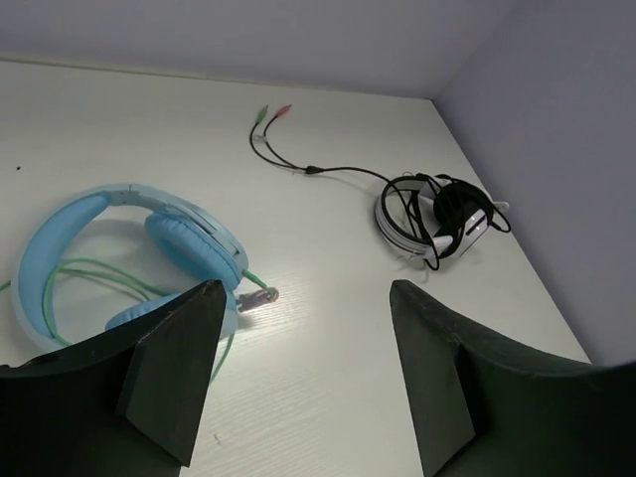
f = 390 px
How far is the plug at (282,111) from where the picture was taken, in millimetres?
I'd say 660 millimetres.
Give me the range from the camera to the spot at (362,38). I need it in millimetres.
The camera is 688 millimetres from the spot at (362,38).
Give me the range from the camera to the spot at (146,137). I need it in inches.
Close to 20.4 inches.
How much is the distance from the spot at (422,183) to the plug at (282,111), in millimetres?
About 270 millimetres.
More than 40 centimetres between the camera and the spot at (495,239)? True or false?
True
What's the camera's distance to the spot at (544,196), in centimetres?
It's roughly 75.1 centimetres from the lens.
